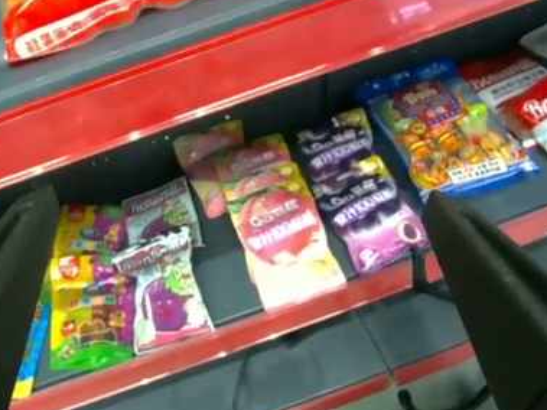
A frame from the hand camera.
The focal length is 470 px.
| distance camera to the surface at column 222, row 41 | 0.28 m |
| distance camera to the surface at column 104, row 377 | 0.59 m |
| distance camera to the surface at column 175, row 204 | 0.70 m |
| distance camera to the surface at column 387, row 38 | 0.31 m |
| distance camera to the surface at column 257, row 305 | 0.62 m |
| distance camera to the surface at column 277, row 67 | 0.29 m |
